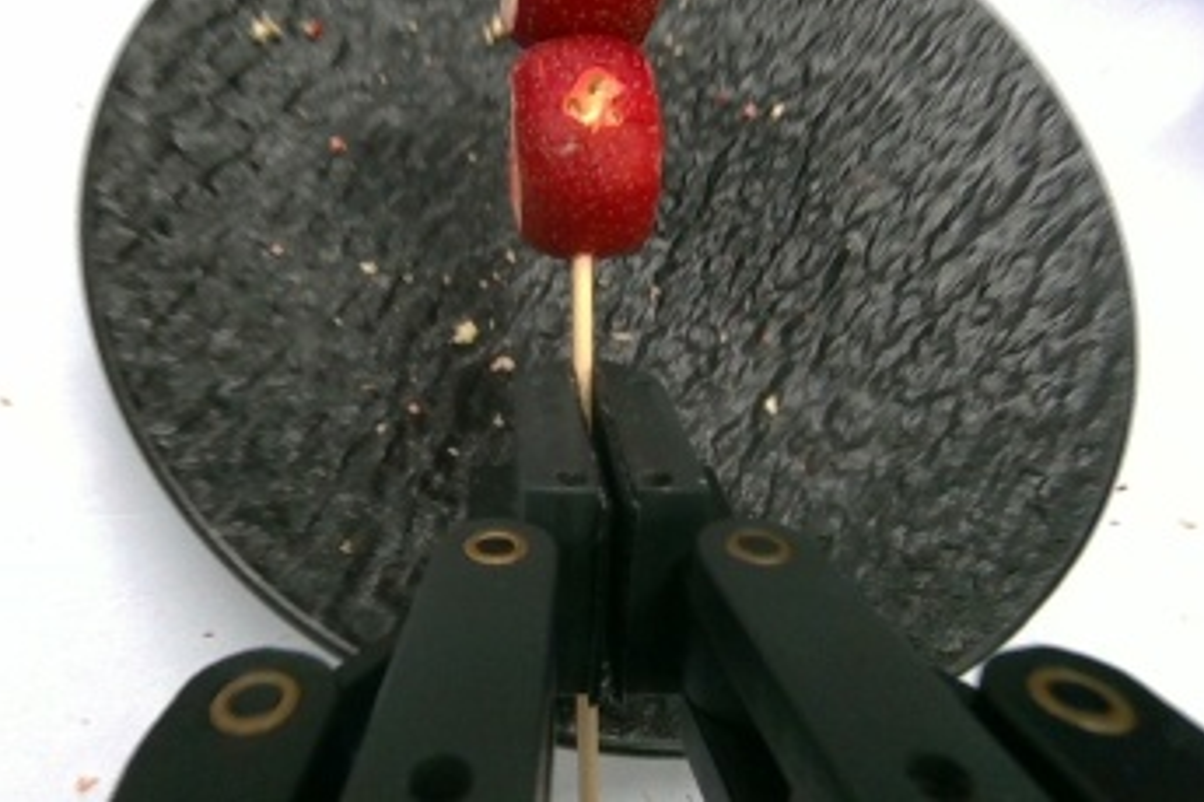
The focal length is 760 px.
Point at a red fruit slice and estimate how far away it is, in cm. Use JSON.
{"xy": [582, 96], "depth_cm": 9.1}
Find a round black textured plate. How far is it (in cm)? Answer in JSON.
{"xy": [873, 309], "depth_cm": 16.0}
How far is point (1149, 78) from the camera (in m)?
0.21
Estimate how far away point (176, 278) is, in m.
0.13
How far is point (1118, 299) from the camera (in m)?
0.15
